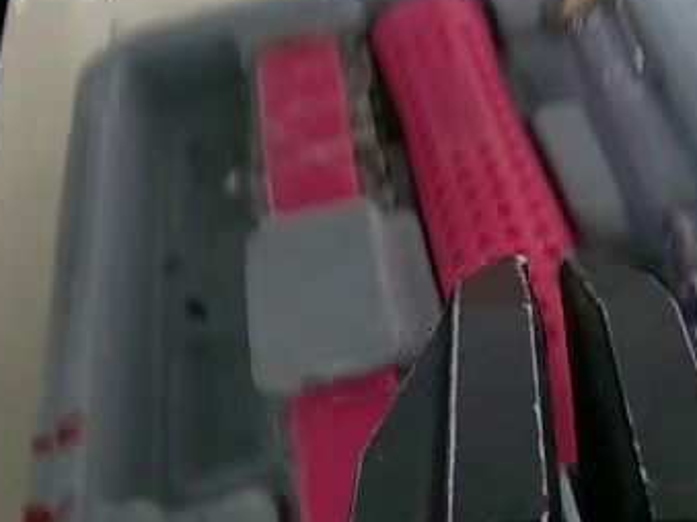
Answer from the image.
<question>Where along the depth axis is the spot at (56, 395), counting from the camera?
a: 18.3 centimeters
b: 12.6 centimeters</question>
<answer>b</answer>
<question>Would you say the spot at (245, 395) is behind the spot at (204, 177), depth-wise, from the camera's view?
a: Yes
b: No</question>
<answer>b</answer>
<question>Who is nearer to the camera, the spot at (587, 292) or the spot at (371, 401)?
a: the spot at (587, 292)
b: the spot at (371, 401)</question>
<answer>a</answer>
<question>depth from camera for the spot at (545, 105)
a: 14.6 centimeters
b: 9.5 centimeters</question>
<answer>a</answer>
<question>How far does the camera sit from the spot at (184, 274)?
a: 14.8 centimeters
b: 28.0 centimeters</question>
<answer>a</answer>
